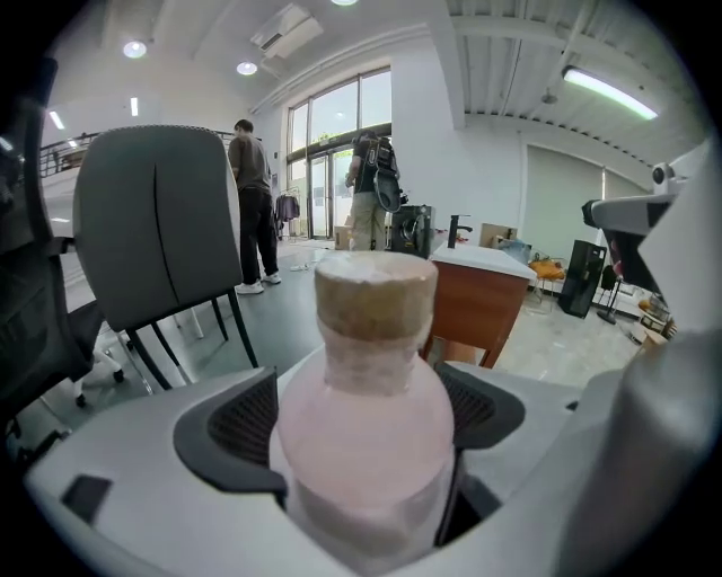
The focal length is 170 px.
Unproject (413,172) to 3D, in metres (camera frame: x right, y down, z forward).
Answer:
(1.016, -2.080, 2.738)

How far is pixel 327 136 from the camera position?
3643 millimetres

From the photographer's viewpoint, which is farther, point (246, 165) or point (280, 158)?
point (280, 158)

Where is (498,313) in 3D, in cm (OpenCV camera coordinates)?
(56.7, 11.9, 57.3)

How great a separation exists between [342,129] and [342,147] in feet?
1.786

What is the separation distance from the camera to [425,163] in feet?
8.452

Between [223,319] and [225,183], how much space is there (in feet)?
3.461

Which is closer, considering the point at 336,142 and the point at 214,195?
the point at 214,195

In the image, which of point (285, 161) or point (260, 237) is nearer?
point (260, 237)

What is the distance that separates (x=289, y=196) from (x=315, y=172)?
1.002 meters

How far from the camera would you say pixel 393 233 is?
2694mm

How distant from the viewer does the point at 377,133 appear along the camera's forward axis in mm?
2991

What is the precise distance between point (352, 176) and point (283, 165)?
440.2 centimetres

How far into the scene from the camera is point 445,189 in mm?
2593

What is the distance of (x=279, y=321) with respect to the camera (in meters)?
1.055

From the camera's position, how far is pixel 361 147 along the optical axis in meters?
1.505

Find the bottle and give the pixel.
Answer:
(367, 383)

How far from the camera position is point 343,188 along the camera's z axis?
3.972 meters
